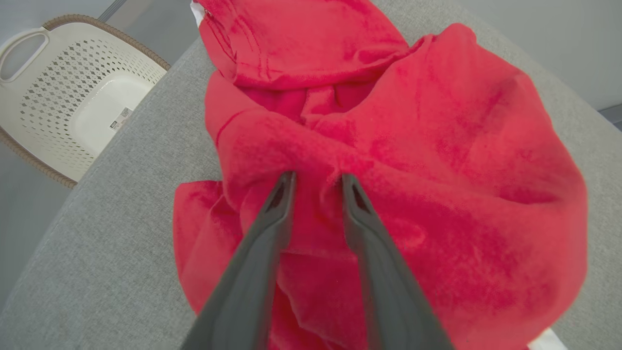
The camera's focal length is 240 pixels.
What is the distance between the spot at (551,93) and the red garment at (438,146), measured point to point, in inches?

5 in

Checking: how far is the spot at (514,160) from my camera right now, in inches?

6 in

How far is the spot at (80,315) from me, looking through this camera, in inches?

5 in

Depth to the red garment at (438,146), please. Report lengths in inches.

6 in

Next: the spot at (404,144) or the spot at (55,69), which is closer to the camera?

the spot at (404,144)

Is the distance from the camera to the spot at (173,100) smaller than the distance from the camera to the spot at (551,93)? Answer yes or no.

yes

